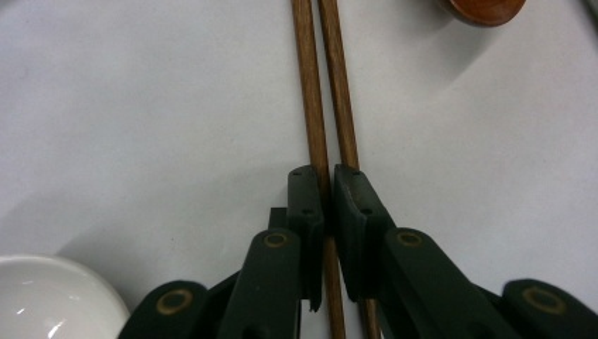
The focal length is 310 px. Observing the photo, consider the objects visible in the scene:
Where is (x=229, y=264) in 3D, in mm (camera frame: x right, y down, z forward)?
(-24, 33, 107)

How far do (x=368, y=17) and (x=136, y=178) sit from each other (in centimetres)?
10.0

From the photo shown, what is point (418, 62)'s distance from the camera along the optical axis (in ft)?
0.375

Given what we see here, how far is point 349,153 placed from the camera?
4.05 inches

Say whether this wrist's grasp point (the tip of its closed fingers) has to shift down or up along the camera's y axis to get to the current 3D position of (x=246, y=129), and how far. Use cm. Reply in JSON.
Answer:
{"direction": "up", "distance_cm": 2.2}

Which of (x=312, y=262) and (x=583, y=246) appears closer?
(x=312, y=262)

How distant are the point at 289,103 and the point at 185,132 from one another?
3.7 centimetres

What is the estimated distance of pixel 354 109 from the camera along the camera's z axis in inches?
4.40

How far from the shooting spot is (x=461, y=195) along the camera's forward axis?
117 millimetres

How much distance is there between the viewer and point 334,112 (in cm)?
11.0

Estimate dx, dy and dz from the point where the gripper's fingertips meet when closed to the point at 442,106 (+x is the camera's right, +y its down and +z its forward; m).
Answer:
(0.045, -0.031, 0.002)

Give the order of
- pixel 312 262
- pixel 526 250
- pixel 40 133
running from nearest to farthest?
1. pixel 312 262
2. pixel 40 133
3. pixel 526 250

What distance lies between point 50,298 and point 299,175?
0.088 meters

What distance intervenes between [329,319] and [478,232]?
0.067 metres

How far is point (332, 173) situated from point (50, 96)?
0.314 feet

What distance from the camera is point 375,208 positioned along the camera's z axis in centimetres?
7.2

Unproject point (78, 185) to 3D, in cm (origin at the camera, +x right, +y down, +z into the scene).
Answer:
(-7.3, 0.5, 10.1)

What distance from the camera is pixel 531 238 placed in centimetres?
12.1

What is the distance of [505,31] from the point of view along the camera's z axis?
0.118m

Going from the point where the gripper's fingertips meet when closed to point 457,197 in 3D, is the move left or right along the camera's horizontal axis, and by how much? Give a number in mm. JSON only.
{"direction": "right", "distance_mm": 51}

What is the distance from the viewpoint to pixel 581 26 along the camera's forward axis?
121 mm

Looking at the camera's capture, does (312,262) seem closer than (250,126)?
Yes

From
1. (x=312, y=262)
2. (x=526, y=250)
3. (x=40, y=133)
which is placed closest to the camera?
(x=312, y=262)

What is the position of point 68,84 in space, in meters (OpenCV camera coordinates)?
(-0.076, -0.028, 0.100)

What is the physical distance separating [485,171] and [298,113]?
0.076 m

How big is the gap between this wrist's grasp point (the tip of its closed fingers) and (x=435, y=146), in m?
0.045
